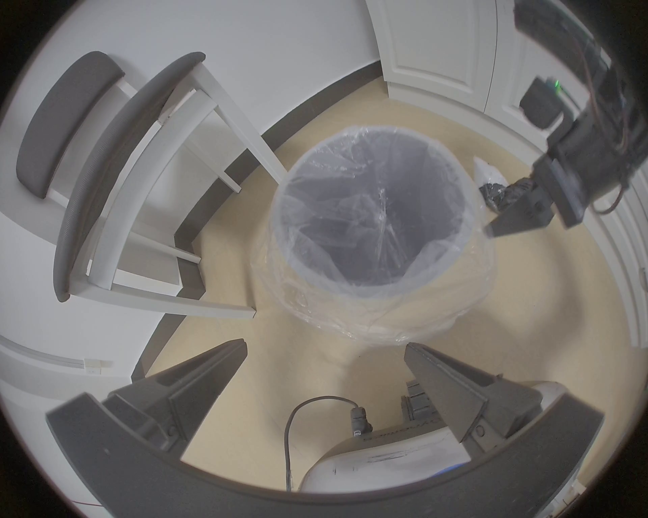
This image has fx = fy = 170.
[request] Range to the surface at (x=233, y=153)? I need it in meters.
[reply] 0.558 meters
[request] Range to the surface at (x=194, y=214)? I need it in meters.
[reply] 0.602 meters
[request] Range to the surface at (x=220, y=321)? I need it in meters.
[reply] 0.494 meters
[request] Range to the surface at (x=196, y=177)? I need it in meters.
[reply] 0.520 meters
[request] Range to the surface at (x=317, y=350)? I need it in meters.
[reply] 0.376 meters
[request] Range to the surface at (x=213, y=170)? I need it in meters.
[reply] 0.514 meters
